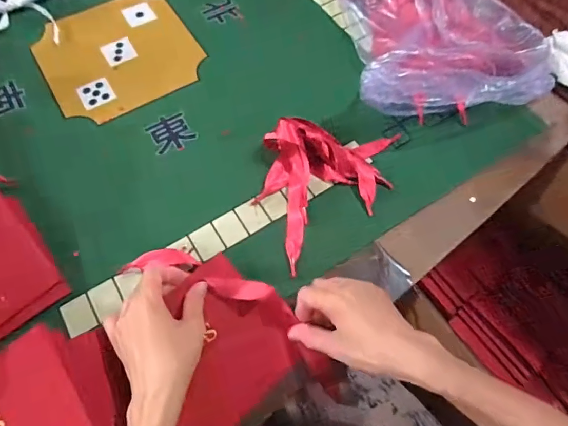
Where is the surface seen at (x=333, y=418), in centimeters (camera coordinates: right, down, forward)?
(6.4, 26.4, 52.2)

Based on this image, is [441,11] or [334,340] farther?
[441,11]

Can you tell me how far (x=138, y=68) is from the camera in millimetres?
567

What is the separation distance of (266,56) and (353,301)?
0.396 meters

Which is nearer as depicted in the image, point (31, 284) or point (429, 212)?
point (31, 284)

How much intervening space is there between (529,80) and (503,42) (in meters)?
0.062

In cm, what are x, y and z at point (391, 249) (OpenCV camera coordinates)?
(12.8, 4.3, 47.3)

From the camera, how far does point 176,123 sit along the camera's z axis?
0.521 m

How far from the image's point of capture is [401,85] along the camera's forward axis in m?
0.439

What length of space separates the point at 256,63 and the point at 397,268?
1.188ft

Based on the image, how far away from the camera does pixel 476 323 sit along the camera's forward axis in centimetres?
67.2

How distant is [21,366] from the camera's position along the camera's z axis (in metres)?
0.356

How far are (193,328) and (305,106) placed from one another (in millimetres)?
380

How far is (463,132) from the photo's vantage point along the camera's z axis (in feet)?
1.701

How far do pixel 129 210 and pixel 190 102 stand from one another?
18.4 centimetres

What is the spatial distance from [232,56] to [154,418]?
0.480m

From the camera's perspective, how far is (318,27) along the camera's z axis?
1.891 ft

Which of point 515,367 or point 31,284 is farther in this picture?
point 515,367

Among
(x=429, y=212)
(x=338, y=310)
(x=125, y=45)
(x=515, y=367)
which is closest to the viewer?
(x=338, y=310)

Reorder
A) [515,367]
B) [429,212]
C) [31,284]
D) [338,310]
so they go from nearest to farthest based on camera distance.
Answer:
[338,310]
[31,284]
[429,212]
[515,367]

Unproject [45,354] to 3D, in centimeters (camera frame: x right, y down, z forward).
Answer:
(-21.5, 12.7, 36.1)

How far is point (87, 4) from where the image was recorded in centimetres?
60.4

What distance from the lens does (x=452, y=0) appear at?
1.768 ft
